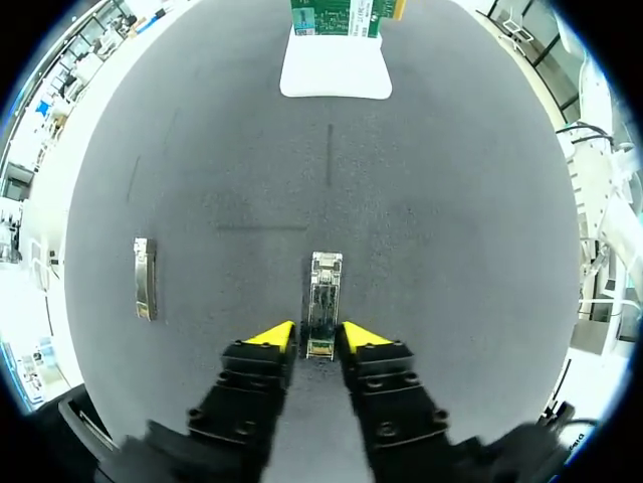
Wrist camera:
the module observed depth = 10.7 centimeters
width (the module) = 1.6 centimeters
